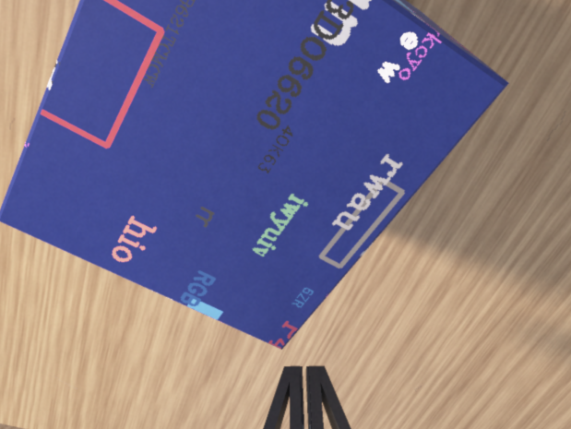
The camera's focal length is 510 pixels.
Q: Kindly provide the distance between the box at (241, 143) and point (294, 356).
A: 15cm.
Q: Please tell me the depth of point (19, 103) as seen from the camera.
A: 16cm.
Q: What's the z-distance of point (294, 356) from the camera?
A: 22cm.
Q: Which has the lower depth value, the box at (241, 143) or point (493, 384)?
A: The box at (241, 143).
